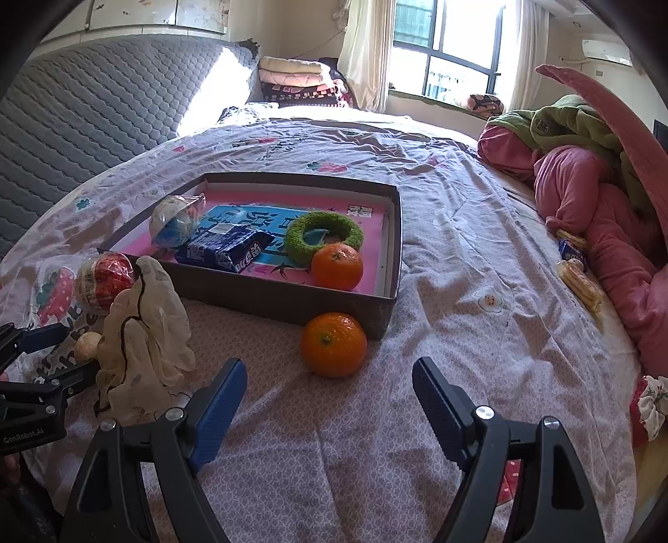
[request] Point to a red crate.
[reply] I don't see the red crate anywhere in the frame.
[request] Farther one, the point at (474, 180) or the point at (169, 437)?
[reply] the point at (474, 180)
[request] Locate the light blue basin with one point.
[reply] I can't see the light blue basin here.
